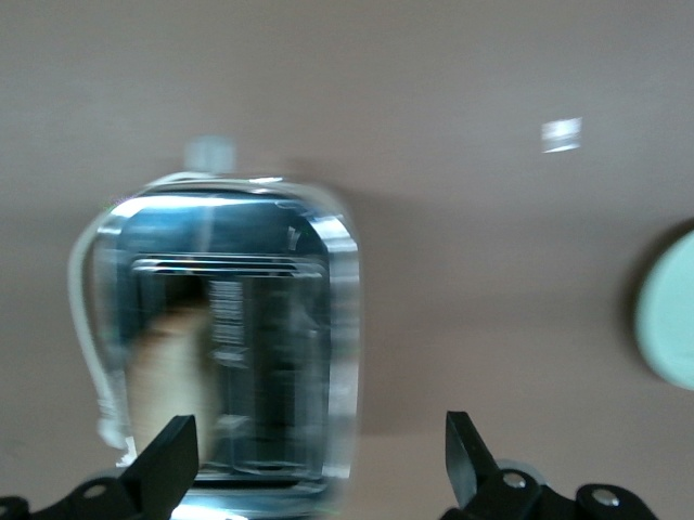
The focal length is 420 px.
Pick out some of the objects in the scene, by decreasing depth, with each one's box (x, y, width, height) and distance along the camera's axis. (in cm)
1. light green plate: [634, 232, 60, 158], 45.7 cm
2. silver toaster: [70, 173, 291, 347], 26.7 cm

